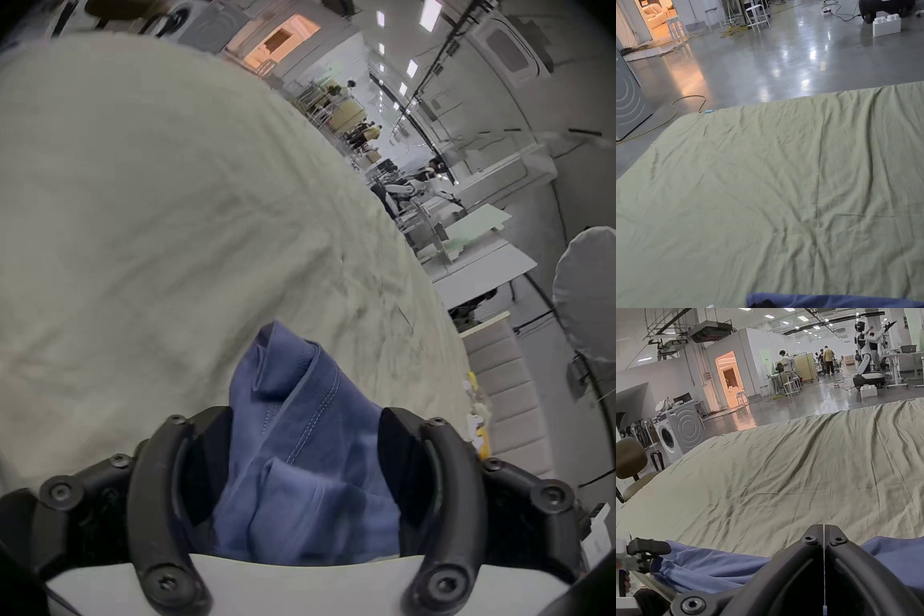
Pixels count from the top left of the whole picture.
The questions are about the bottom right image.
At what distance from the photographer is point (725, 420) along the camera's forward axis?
550.4 cm

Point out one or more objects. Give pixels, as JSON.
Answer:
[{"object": "blue shirt", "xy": [719, 566]}]

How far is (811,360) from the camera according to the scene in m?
6.27

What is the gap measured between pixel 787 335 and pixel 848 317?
2522 millimetres

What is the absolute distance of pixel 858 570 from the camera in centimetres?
6.3

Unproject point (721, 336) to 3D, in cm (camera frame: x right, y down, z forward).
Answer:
(-224.9, -477.2, 635.0)

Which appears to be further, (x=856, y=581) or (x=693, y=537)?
(x=693, y=537)

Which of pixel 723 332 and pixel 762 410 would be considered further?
pixel 723 332

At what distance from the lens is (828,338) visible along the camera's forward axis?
5.95 meters

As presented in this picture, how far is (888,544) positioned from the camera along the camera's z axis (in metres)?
0.25

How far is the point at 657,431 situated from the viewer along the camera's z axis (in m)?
2.83

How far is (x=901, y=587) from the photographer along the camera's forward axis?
0.152 feet

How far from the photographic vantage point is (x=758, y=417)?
429.8 centimetres

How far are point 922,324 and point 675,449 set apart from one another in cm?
486.3

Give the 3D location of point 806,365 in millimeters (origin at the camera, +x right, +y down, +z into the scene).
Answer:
(1226, -3611, 6397)

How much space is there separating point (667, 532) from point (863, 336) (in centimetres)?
429.8

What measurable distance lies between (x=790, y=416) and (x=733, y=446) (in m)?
2.69

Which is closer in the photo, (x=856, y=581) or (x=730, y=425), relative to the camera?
(x=856, y=581)
